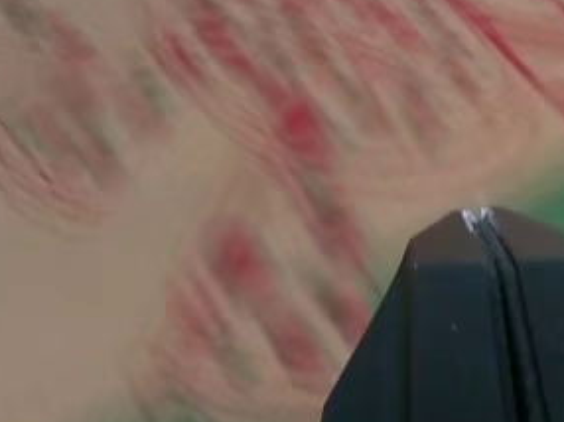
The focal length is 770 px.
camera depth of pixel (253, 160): 5.8 in
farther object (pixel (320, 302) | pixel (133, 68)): pixel (133, 68)
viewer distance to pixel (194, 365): 4.9 in
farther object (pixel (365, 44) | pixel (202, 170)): pixel (365, 44)
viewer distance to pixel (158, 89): 6.2 in
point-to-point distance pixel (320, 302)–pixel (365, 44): 2.6 in
